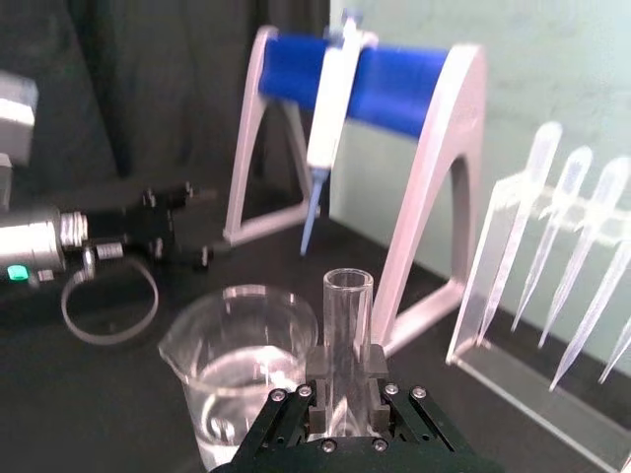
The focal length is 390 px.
[INFO] closer: the surface at column 534, row 205 or the surface at column 301, row 398: surface at column 301, row 398
[INFO] the surface at column 455, row 86/the surface at column 95, row 364 closer to camera: surface at column 455, row 86
[INFO] camera-to-surface at column 385, row 418 distance (cm): 13
